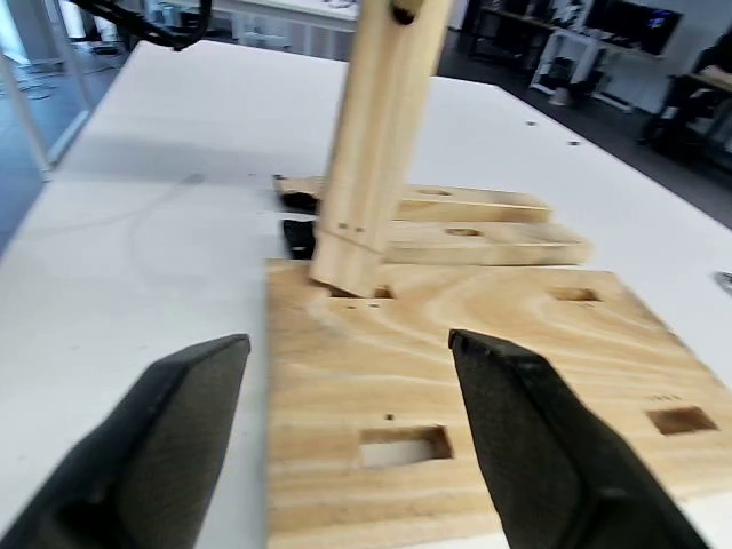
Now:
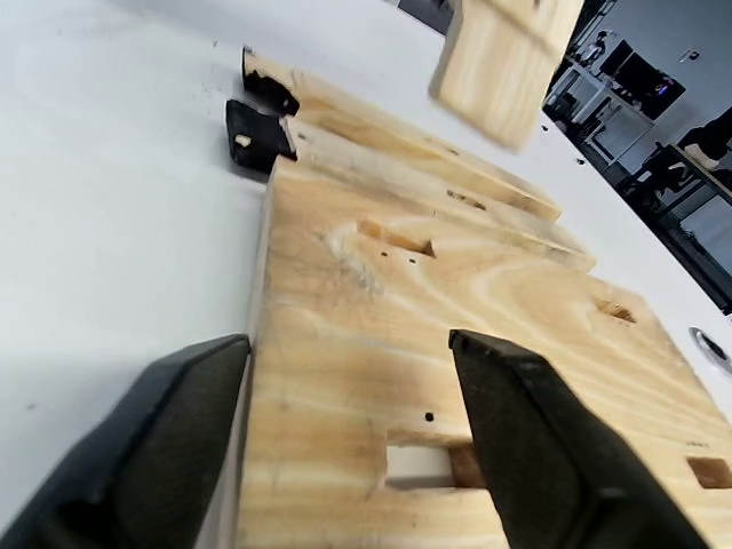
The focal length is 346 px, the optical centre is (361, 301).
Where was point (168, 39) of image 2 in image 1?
[218, 184]
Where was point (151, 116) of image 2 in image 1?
[228, 248]
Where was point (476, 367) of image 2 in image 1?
on the gripper
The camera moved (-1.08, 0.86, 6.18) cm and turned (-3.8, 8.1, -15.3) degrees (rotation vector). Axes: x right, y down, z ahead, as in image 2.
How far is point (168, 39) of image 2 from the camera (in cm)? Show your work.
Match in image 1: (218, 184)
Lens distortion: small
Corrected for the turn = (218, 184) rotated by (3.8, -8.1, 15.3) degrees = (196, 105)
Disparity in y = 105 - 39 = 66 px
Pixels from centre = 105 - 301 = -196 px
Depth = (focal length * move down - pixels from centre * move ahead) / disparity = (346 * 0.86 - (-196) * 6.18) / 66 = (297.56 - (-1211.28)) / 66 = 1508.84 / 66 = 22.9 cm
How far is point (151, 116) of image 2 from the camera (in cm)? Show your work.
Match in image 1: (228, 248)
Lens distortion: small
Corrected for the turn = (228, 248) rotated by (3.8, -8.1, 15.3) degrees = (190, 177)
Disparity in y = 177 - 116 = 61 px
Pixels from centre = 177 - 301 = -124 px
Depth = (focal length * move down - pixels from centre * move ahead) / disparity = (346 * 0.86 - (-124) * 6.18) / 61 = (297.56 - (-766.32)) / 61 = 1063.88 / 61 = 17.4 cm
